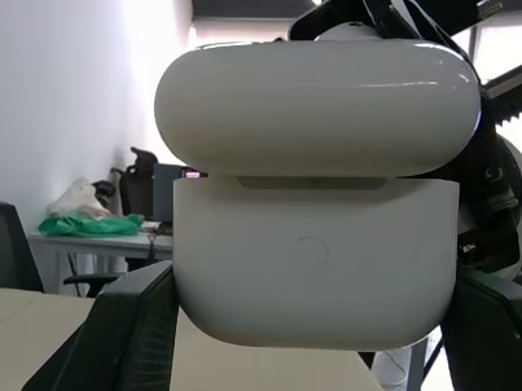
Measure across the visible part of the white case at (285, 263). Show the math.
Actual size ≈ 5.0 cm
Endpoints: (174, 262), (455, 266)
Size in pixels = √((455 - 174)² + (266 - 262)²) = 281 px
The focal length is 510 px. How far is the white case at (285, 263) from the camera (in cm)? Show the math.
Depth = focal length × actual size / size in pixels = 510 × 5.0 / 281 = 9.1 cm
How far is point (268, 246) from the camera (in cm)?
8.9
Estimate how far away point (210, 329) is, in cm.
9.2
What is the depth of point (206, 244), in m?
0.090
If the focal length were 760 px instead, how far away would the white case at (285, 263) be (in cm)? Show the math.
Depth = focal length × actual size / size in pixels = 760 × 5.0 / 281 = 13.5 cm
